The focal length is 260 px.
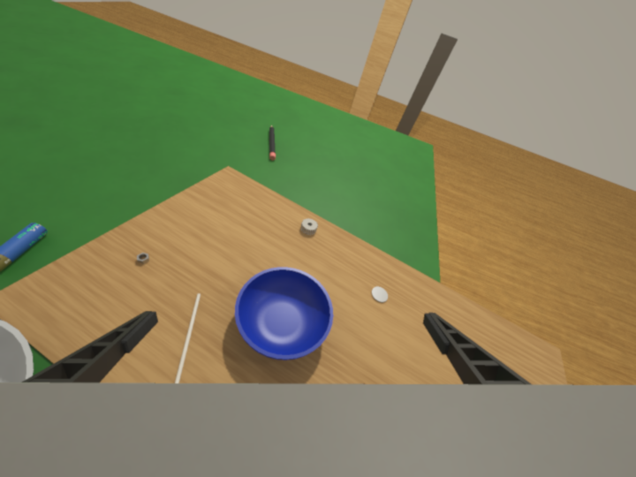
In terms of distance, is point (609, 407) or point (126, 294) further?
point (126, 294)

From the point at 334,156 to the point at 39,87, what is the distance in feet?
1.651

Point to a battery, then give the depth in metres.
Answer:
(20, 244), 0.233 metres

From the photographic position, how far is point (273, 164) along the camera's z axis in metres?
0.434

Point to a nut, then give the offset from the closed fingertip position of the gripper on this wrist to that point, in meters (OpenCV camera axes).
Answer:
(142, 255), offset (-0.168, -0.014, 0.158)

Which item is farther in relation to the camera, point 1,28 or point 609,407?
point 1,28

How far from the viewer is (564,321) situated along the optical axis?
168.1cm

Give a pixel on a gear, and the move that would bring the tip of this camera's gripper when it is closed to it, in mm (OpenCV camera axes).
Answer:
[308, 226], offset (-1, -47, 234)

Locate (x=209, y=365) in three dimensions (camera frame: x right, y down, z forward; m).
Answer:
(-0.090, 0.106, 0.214)

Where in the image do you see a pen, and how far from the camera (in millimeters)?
(271, 143), 460 millimeters

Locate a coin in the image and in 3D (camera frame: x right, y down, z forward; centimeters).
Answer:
[379, 294], at (7.2, 6.6, 30.1)

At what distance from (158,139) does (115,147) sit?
0.196ft

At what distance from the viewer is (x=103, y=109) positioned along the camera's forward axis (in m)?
0.423

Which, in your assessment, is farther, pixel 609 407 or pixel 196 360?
pixel 196 360

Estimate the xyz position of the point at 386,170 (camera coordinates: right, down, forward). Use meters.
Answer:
(0.137, -0.135, 0.513)

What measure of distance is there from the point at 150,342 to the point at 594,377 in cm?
219.7

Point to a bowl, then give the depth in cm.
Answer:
[283,313], 25.5 cm

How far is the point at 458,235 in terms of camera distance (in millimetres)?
2038

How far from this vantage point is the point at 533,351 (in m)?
0.302

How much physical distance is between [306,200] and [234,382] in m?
0.258

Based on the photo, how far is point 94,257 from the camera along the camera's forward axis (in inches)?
9.90

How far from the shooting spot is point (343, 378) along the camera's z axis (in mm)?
232

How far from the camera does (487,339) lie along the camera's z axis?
29.7 cm
